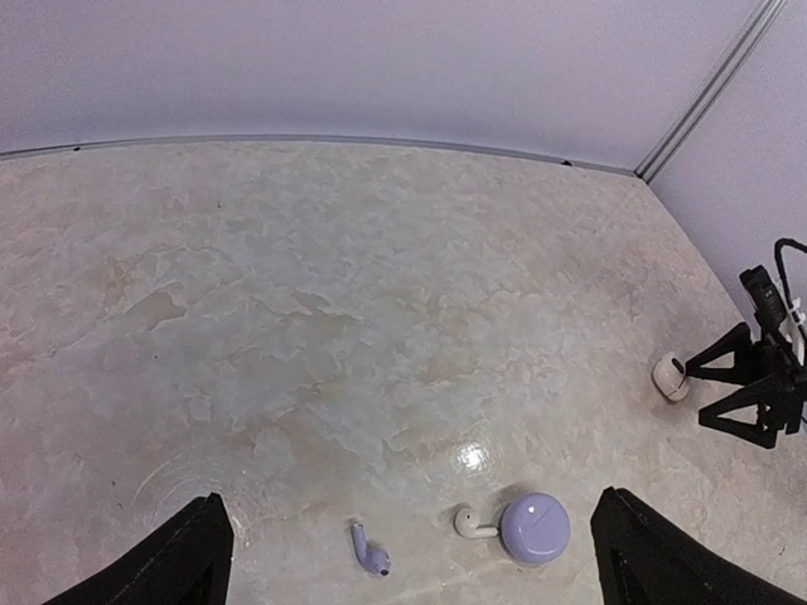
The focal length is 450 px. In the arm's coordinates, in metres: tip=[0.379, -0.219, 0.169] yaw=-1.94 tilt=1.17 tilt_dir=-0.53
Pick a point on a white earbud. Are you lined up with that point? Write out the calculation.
White earbud: pixel (467, 522)
Going straight down, the gripper lands at: (310, 572)
Gap right in the image ~ 0.093 m
Gap up in the image ~ 0.034 m
Image right, in the arm's axes = (cos(yaw), sin(yaw)) = (cos(-1.94), sin(-1.94)) = (-0.361, -0.933)
Image up, in the arm's axes = (-sin(yaw), cos(yaw)) = (0.933, -0.361)
Move = gap right * image right + gap up * image up = 0.093 * (-0.361, -0.933) + 0.034 * (0.933, -0.361) = (-0.002, -0.099) m
Target = tip + move = (0.379, -0.219) + (-0.002, -0.099) = (0.377, -0.318) m
Length of the move = sqrt((-0.002)**2 + (-0.099)**2) = 0.099 m
Lined up (within 0.02 m)? 0.099 >= 0.02, so no
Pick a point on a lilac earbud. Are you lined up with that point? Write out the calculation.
Lilac earbud: pixel (373, 557)
Going straight down, the gripper lands at: (310, 572)
Gap right in the image ~ 0.033 m
Gap up in the image ~ 0.011 m
Image right, in the arm's axes = (cos(yaw), sin(yaw)) = (cos(-1.94), sin(-1.94)) = (-0.361, -0.933)
Image up, in the arm's axes = (-sin(yaw), cos(yaw)) = (0.933, -0.361)
Move = gap right * image right + gap up * image up = 0.033 * (-0.361, -0.933) + 0.011 * (0.933, -0.361) = (-0.002, -0.035) m
Target = tip + move = (0.379, -0.219) + (-0.002, -0.035) = (0.377, -0.254) m
Length of the move = sqrt((-0.002)**2 + (-0.035)**2) = 0.035 m
Lined up (within 0.02 m)? 0.035 >= 0.02, so no
